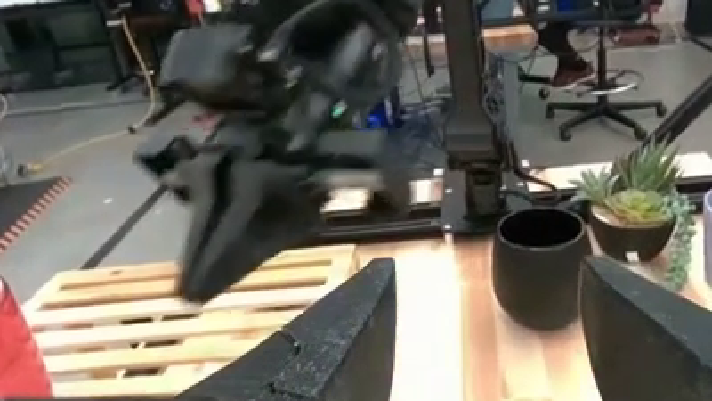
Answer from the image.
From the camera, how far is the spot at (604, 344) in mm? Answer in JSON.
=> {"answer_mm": 89}
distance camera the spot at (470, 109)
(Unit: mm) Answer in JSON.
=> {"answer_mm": 698}
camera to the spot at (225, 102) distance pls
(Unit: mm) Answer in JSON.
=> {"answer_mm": 337}
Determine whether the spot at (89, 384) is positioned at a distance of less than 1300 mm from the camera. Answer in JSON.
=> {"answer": true}
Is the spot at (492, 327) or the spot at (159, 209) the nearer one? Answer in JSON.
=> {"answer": "spot at (492, 327)"}
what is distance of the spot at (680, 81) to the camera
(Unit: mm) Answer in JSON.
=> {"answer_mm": 3915}
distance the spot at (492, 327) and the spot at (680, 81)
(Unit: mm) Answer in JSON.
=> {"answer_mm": 4108}
